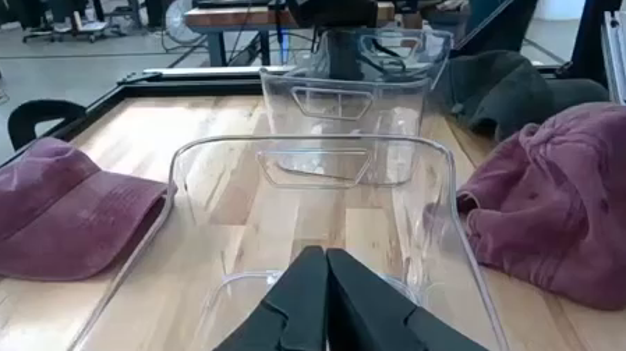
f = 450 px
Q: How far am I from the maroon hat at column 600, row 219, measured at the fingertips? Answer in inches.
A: The maroon hat at column 600, row 219 is located 10.4 inches from the end effector's fingertips.
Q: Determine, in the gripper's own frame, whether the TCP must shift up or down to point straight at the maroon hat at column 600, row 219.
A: In the tool frame, the vertical direction toward the maroon hat at column 600, row 219 is down.
